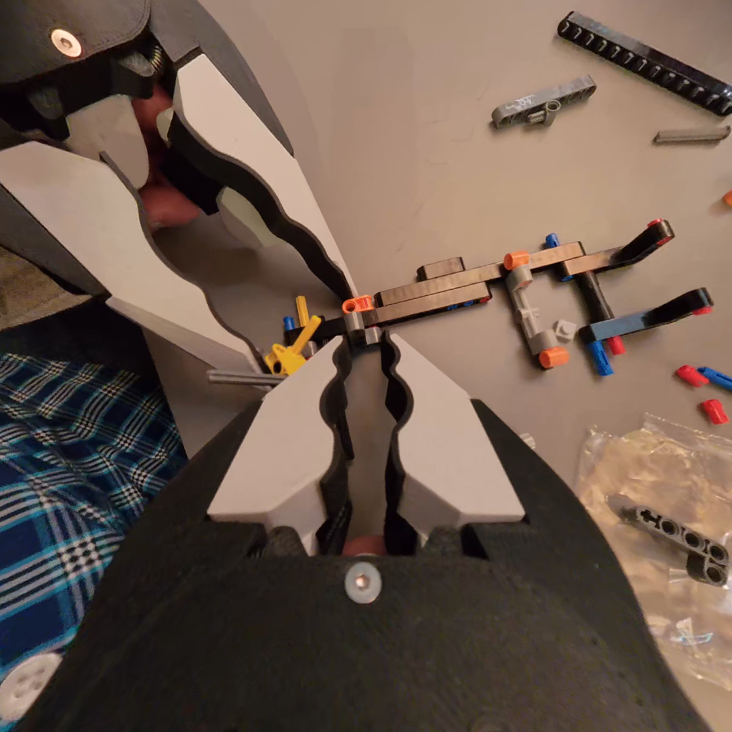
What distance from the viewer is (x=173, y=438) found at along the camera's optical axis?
6.96 inches

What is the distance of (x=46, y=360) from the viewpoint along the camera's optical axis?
0.182 metres

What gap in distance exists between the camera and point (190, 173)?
135mm

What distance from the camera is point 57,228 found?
0.087 meters

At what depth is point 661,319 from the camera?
136 mm

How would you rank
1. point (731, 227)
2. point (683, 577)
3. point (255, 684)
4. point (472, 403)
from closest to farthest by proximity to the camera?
point (255, 684) < point (472, 403) < point (683, 577) < point (731, 227)

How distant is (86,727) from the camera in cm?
3.6

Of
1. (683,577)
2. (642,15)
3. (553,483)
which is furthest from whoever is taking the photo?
(642,15)

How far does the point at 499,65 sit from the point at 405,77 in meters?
0.054

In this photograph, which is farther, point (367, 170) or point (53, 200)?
point (367, 170)

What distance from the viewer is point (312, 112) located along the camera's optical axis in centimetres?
18.8

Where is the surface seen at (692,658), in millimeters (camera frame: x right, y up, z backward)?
(124, -111, -117)

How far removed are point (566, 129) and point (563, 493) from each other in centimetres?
19.9

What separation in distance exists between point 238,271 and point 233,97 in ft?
0.251

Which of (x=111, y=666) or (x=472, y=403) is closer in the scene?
(x=111, y=666)

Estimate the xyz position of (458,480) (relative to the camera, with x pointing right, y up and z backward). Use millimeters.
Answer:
(21, -26, -70)

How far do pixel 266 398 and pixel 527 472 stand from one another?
7.2 centimetres

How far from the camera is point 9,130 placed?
8.1 centimetres

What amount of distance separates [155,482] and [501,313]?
0.196 m

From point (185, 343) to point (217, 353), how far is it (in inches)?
0.41

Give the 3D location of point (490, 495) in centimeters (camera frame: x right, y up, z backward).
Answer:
(2.7, -2.8, -6.7)

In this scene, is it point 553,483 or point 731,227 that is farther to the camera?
point 731,227

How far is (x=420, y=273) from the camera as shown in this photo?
157mm
